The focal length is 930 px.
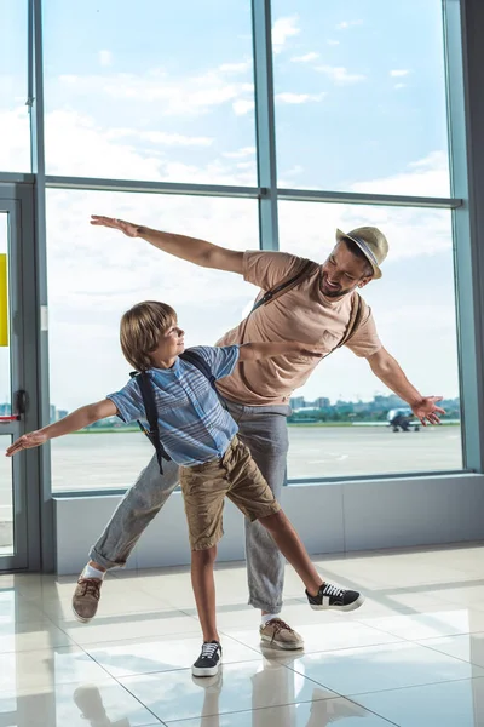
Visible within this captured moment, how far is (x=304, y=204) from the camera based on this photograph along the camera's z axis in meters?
5.62

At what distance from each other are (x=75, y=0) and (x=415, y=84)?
2198 mm

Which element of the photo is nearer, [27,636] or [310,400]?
[27,636]

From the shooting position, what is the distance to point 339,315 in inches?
124

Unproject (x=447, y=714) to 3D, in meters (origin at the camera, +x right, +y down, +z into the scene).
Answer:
(0.53, 0.91, 2.40)

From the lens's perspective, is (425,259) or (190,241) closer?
(190,241)

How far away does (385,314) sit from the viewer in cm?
585

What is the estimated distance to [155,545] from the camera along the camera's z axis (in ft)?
16.1

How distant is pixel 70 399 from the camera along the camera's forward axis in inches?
200

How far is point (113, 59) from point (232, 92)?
727 millimetres

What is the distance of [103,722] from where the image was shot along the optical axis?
242 centimetres

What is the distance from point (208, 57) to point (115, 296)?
5.07 ft

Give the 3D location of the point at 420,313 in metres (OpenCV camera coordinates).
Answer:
(1.14, -0.32, 5.91)

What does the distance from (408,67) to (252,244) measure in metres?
1.62

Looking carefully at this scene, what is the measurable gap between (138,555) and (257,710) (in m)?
2.46

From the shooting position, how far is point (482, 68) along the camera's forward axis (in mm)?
5984

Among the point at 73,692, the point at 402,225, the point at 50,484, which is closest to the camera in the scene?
the point at 73,692

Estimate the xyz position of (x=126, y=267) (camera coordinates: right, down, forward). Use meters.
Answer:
(-0.66, -0.55, 5.27)

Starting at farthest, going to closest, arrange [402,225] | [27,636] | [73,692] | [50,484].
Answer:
[402,225] > [50,484] > [27,636] > [73,692]

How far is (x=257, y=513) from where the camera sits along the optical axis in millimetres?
3025

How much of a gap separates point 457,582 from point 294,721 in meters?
2.06

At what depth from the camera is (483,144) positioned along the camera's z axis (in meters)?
5.93

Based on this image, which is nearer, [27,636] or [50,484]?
[27,636]
